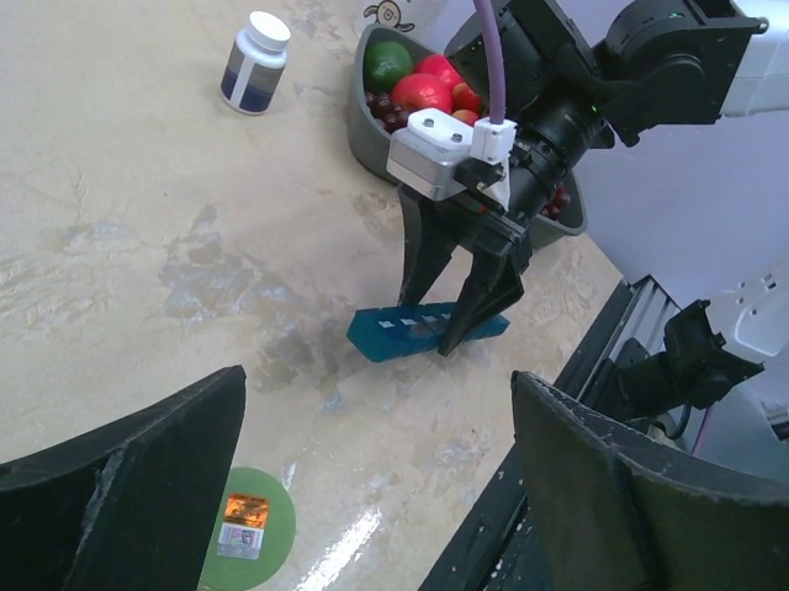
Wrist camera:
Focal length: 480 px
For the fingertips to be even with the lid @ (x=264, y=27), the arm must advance 0.40 metres.
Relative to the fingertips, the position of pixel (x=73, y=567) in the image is lower.
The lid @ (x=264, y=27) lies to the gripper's left.
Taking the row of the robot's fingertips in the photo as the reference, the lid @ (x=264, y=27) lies above it.
